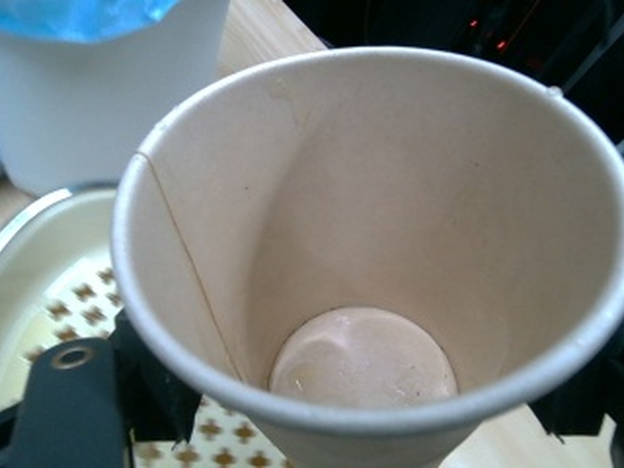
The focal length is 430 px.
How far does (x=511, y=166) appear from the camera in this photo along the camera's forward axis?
87 millimetres

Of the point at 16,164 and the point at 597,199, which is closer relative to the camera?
the point at 597,199

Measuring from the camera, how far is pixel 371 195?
0.123 meters

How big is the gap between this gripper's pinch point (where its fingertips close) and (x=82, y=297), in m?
0.113

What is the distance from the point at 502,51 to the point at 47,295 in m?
2.162

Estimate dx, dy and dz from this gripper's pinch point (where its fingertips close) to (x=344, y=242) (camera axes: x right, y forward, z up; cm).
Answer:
(0.1, 2.8, 0.4)

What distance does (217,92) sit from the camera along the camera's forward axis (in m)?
0.084

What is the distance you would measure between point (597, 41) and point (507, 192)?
196.8cm

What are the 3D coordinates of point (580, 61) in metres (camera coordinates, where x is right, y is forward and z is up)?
(1.067, 1.665, 0.687)

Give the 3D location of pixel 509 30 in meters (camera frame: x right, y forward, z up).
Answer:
(0.858, 1.817, 0.883)

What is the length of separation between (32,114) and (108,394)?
24.4 cm

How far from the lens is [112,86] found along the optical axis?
25.0 centimetres

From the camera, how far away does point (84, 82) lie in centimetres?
23.6

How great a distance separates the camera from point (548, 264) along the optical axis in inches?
3.18

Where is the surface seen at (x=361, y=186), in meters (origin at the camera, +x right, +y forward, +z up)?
(0.014, 0.121, 0.014)

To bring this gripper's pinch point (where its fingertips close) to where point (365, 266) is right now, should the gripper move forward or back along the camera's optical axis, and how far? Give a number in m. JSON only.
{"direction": "forward", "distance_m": 0.036}

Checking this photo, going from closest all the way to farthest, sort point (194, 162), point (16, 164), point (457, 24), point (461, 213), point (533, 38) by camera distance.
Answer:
point (194, 162)
point (461, 213)
point (16, 164)
point (457, 24)
point (533, 38)

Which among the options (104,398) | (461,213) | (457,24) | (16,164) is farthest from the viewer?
(457,24)

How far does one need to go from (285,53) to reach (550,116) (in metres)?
0.512

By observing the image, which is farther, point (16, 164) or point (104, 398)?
point (16, 164)

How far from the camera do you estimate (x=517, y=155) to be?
0.085 meters

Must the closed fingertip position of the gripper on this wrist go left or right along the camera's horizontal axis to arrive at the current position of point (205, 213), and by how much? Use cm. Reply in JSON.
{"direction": "left", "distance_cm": 3.3}

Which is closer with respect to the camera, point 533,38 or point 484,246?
point 484,246

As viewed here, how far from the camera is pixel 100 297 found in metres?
0.167

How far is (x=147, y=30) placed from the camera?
24.0 cm

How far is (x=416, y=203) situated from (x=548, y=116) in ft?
0.153

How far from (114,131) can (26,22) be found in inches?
3.71
